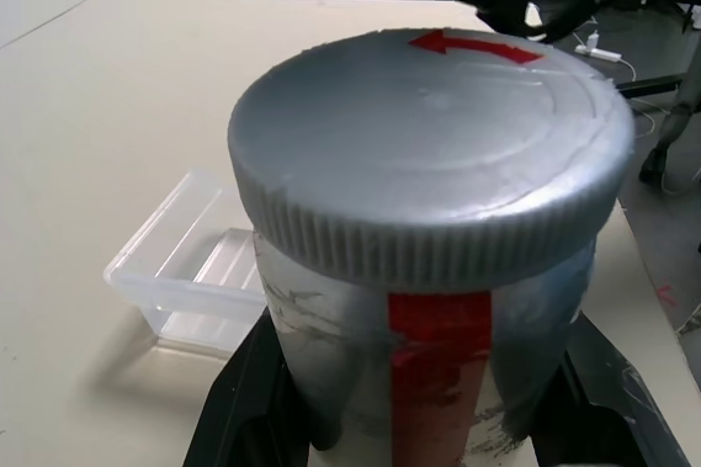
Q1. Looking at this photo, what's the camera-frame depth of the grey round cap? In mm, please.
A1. 59 millimetres.

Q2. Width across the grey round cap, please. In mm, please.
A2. 49 millimetres.

